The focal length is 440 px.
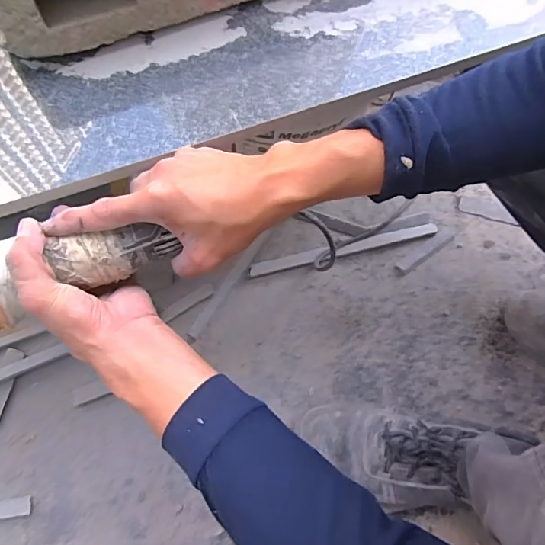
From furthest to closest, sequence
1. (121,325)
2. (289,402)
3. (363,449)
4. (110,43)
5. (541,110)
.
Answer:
(289,402) → (363,449) → (110,43) → (121,325) → (541,110)

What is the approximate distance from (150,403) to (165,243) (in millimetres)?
124

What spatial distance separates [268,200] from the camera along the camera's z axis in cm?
31.7

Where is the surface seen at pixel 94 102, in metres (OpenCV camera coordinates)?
(-0.159, -0.151, 0.377)

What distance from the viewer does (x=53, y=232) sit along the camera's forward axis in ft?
1.09

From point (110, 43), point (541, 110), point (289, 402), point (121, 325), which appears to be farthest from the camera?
point (289, 402)

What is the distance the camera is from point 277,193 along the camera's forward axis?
0.32 meters

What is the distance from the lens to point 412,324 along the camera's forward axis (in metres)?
0.69

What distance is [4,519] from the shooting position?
0.57 meters

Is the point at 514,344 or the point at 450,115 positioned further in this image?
the point at 514,344

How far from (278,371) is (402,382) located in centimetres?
18.0

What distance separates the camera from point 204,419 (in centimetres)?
31.8

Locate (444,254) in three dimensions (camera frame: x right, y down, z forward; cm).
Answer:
(27.9, -3.0, 72.6)

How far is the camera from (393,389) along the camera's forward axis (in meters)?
0.65

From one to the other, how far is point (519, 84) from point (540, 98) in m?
0.01

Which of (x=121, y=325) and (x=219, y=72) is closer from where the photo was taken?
(x=121, y=325)

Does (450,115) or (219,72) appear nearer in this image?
(450,115)

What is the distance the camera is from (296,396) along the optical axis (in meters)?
0.64

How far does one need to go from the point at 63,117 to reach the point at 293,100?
20.3cm

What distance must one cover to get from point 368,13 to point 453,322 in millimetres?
461

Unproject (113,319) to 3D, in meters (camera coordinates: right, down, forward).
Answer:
(-0.121, 0.036, 0.332)

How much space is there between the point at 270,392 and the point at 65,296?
15.12 inches

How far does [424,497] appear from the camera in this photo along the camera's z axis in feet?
1.80
